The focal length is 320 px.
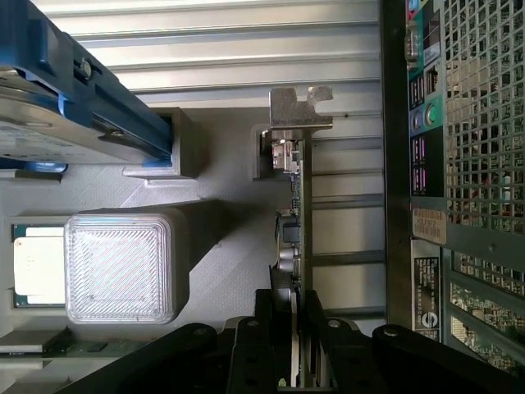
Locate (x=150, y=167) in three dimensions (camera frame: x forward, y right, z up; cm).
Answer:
(18.2, -6.3, 1.9)

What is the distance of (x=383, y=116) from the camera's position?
0.207 meters

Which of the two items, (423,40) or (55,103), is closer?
(55,103)

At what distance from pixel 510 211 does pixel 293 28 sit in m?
0.175

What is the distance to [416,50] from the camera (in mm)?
189

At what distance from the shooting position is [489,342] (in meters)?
0.202

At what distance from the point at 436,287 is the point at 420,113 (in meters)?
0.110

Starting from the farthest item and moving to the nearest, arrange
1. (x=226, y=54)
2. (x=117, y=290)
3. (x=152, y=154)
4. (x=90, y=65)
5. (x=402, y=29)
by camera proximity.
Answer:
(x=226, y=54) → (x=402, y=29) → (x=152, y=154) → (x=90, y=65) → (x=117, y=290)

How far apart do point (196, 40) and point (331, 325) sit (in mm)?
204

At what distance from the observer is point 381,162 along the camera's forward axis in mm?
222

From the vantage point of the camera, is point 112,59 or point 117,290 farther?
point 112,59

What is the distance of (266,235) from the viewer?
0.721 feet

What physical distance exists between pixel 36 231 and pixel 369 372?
0.216 meters

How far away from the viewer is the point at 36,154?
17.0cm

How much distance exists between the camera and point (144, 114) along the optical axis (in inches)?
5.67

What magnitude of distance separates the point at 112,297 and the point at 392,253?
0.177m

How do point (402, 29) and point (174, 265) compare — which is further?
point (402, 29)

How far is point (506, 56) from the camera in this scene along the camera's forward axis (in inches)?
4.81

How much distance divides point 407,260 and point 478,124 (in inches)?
3.86

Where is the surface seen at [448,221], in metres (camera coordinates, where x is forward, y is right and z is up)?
(0.164, 0.096, -0.010)

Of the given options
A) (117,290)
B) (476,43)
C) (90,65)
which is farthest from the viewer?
(476,43)

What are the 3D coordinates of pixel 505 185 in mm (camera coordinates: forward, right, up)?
(124, 95, 6)

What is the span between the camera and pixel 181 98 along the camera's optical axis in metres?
0.224
